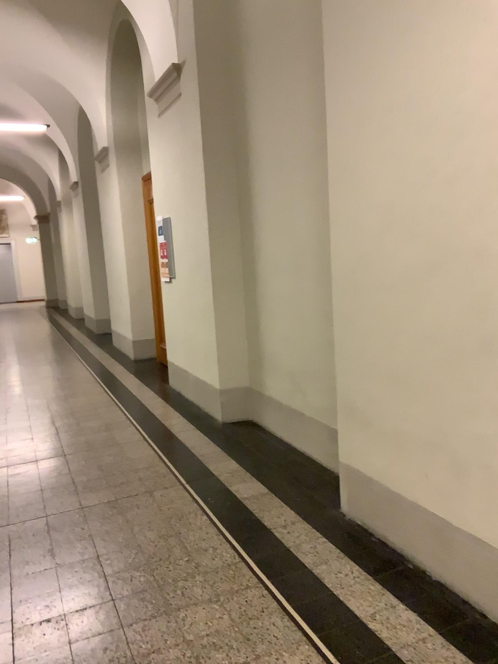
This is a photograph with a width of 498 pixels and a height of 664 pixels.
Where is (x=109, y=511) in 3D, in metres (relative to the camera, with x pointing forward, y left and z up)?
(3.16, 0.79, -1.06)

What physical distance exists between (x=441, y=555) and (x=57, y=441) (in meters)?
3.12

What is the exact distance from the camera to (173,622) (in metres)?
2.19

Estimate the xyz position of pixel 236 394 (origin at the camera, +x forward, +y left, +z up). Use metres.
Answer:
(4.68, 0.10, -0.59)

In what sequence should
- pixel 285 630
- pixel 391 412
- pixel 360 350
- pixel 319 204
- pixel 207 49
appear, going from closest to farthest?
pixel 285 630 → pixel 391 412 → pixel 360 350 → pixel 319 204 → pixel 207 49

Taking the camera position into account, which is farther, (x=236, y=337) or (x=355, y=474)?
(x=236, y=337)

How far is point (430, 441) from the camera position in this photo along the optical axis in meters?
2.31

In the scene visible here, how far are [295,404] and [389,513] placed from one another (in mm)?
1429

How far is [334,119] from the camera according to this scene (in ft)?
8.84

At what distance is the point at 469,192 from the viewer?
77.3 inches

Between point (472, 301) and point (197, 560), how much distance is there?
170 cm

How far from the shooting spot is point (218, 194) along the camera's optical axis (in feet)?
14.9

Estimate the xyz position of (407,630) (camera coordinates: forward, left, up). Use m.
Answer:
(2.06, -0.59, -1.14)

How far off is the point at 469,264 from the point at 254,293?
2.59 metres

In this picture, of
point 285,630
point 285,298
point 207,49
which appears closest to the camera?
point 285,630

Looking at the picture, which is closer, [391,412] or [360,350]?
[391,412]

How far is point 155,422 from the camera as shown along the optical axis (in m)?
4.82

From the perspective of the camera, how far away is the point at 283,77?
3641mm

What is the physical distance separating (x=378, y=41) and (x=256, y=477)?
2533 mm

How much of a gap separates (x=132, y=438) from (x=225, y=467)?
3.31 ft

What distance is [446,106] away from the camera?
2.03 m

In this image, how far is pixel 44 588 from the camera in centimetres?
245

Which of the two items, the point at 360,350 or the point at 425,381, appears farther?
the point at 360,350
